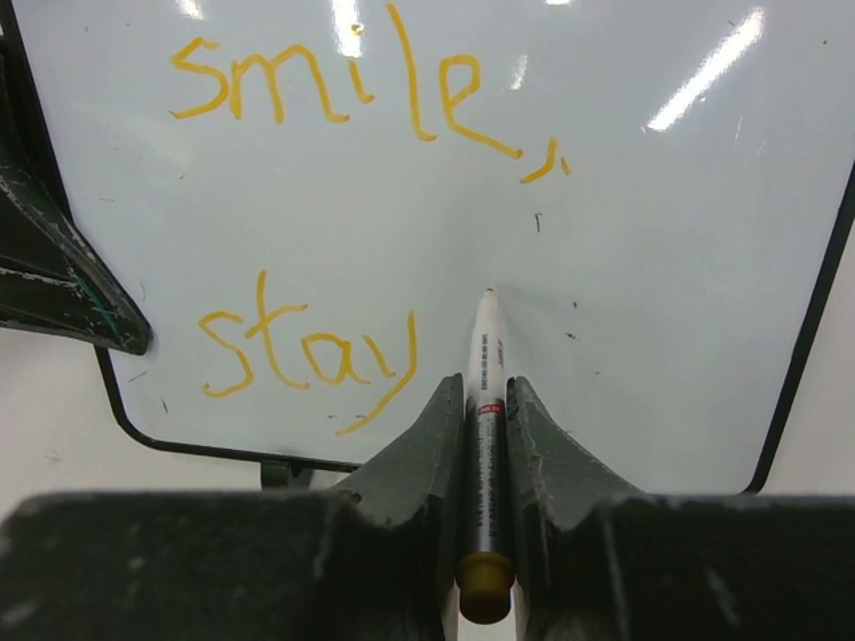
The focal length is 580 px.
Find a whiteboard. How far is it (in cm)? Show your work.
Location: (344, 160)
Edge pixels: (94, 245), (827, 245)
Span in pixels = 827 - 94 = 733 px
Real span: about 29.3 cm
Distance = focal length * real span / span in pixels = 580 * 29.3 / 733 = 23.2 cm
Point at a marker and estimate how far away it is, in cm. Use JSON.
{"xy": [485, 570], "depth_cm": 8.6}
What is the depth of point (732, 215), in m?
0.21
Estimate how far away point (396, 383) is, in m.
0.26
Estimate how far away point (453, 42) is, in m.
0.20
